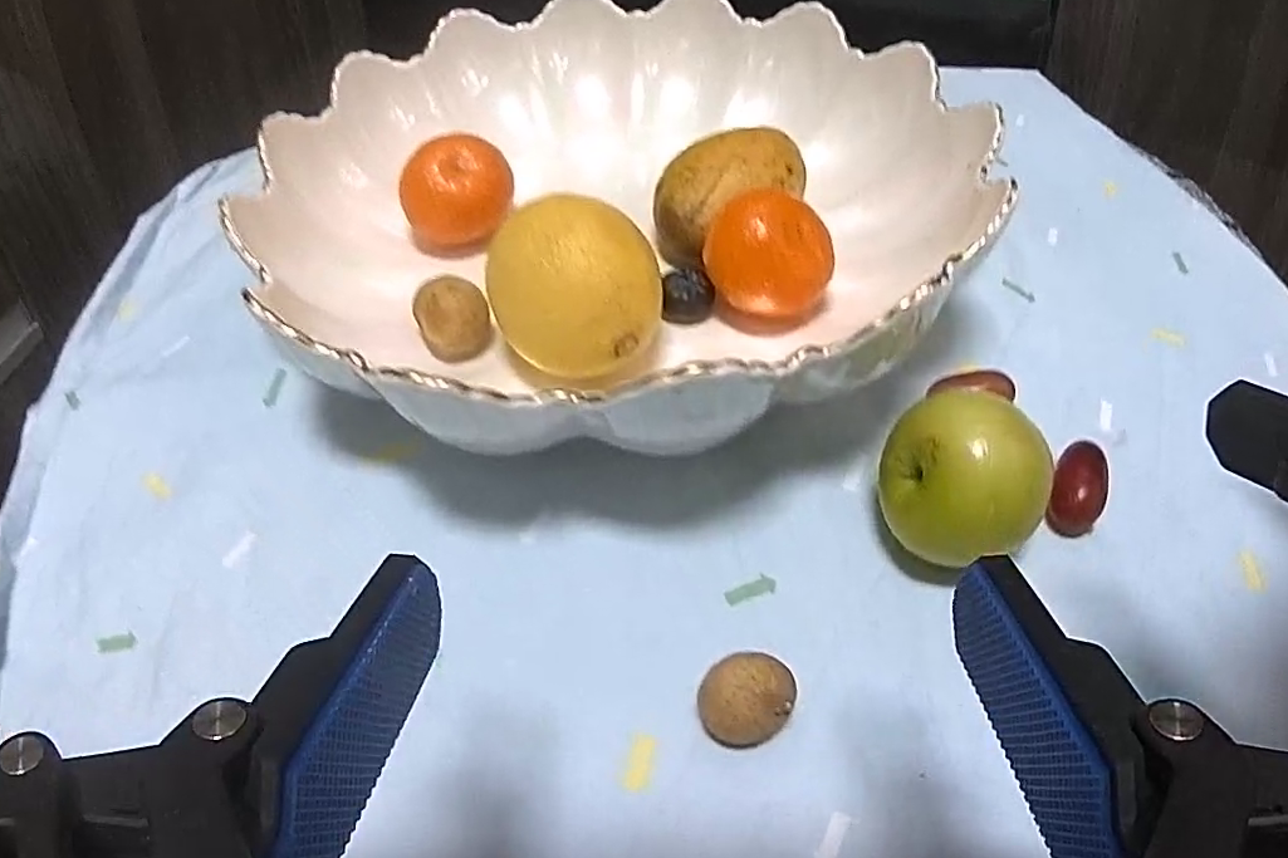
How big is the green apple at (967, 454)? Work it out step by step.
Real size ≈ 4.8 cm
Edges: (949, 569), (978, 390)
Size in the image = sqrt((978 - 949)^2 + (569 - 390)^2) = 181 px
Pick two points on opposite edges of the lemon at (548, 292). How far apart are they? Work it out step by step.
Real size ≈ 5.4 cm
Edges: (485, 292), (661, 292)
Size in the image = 661 - 485 = 176 px
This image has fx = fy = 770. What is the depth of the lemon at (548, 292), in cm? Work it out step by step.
Depth = focal length * real size / size in the image = 770 * 5.4 / 176 = 23.6 cm
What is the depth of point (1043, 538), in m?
0.210
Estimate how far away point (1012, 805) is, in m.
0.151
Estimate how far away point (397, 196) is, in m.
0.309
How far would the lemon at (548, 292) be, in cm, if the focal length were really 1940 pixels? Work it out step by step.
Depth = focal length * real size / size in the image = 1940 * 5.4 / 176 = 59.5 cm
